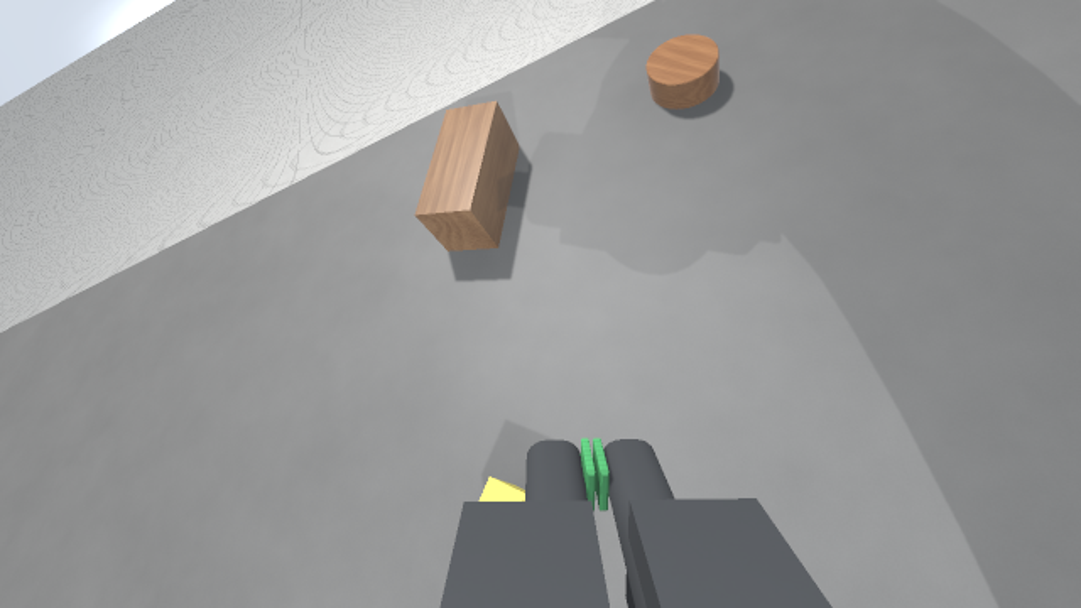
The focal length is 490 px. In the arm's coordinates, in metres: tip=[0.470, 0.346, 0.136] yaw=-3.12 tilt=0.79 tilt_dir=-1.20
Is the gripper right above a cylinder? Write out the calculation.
Cylinder: at (683, 71)
Spot straight below the gripper: (650, 499)
Error right in the image ≈ 0.052 m
Error up in the image ≈ 0.247 m
Image right, in the arm's axes = (cos(yaw), sin(yaw)) = (cos(-3.12), sin(-3.12)) = (-1.000, -0.022)
Image up, in the arm's axes = (-sin(yaw), cos(yaw)) = (0.022, -1.000)
Move = error right * image right + error up * image up = 0.052 * (-1.000, -0.022) + 0.247 * (0.022, -1.000) = (-0.047, -0.248) m
Goal = tip + move = (0.470, 0.346) + (-0.047, -0.248) = (0.423, 0.098) m
Distance to move = sqrt((-0.047)^2 + (-0.248)^2) = 0.252 m
Lined up (within 0.02 m)? 0.252 >= 0.02, so no
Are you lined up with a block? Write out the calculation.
Block: at (470, 178)
Spot straight below the gripper: (650, 499)
Error right in the image ≈ -0.081 m
Error up in the image ≈ 0.183 m
Image right, in the arm's axes = (cos(yaw), sin(yaw)) = (cos(-3.12), sin(-3.12)) = (-1.000, -0.022)
Image up, in the arm's axes = (-sin(yaw), cos(yaw)) = (0.022, -1.000)
Move = error right * image right + error up * image up = -0.081 * (-1.000, -0.022) + 0.183 * (0.022, -1.000) = (0.085, -0.181) m
Goal = tip + move = (0.470, 0.346) + (0.085, -0.181) = (0.555, 0.165) m
Distance to move = sqrt(0.085^2 + (-0.181)^2) = 0.200 m
Lined up (within 0.02 m)? 0.200 >= 0.02, so no
